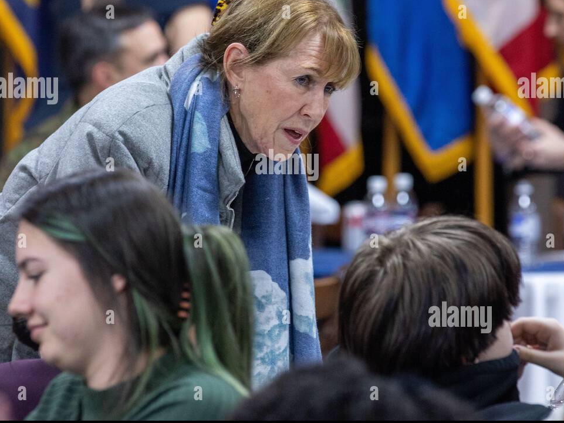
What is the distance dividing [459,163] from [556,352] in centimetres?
297

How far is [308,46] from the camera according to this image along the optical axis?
212 cm

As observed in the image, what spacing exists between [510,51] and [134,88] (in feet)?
10.8

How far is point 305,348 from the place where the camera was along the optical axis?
2.31 meters

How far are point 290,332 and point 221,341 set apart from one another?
0.75m

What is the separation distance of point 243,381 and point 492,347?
18.3 inches

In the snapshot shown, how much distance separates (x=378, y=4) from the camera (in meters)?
5.12

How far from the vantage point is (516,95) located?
199 inches

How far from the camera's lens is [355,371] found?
1.31 metres

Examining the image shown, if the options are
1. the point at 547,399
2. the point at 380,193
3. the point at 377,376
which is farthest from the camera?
the point at 380,193

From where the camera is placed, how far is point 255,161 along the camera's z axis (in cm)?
231

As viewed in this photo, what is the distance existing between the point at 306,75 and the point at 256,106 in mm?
128

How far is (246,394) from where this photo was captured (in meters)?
1.49

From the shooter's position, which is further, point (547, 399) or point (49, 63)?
point (49, 63)

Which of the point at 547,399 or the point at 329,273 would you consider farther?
the point at 329,273

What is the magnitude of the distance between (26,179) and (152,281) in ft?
2.15

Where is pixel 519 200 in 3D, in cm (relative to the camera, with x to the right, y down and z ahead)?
(120, -6, 525)

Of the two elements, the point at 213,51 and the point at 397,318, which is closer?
the point at 397,318

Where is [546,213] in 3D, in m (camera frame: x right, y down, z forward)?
(1.44, 0.01, 5.64)

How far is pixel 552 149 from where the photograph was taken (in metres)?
4.16

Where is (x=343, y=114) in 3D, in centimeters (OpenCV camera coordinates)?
(31, -50, 529)

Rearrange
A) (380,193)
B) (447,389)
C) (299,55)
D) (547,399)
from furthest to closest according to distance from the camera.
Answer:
(380,193)
(547,399)
(299,55)
(447,389)

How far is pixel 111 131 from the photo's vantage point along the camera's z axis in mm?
2019
